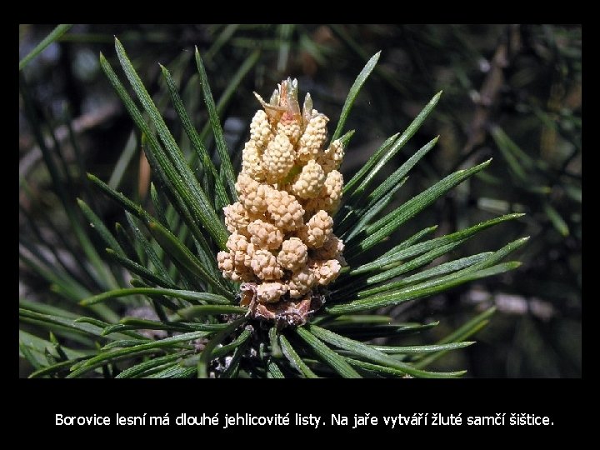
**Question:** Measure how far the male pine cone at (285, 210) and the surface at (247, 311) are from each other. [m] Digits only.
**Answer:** 0.016

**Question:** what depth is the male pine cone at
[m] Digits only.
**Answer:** 0.136

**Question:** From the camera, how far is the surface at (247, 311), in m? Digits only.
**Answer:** 0.140

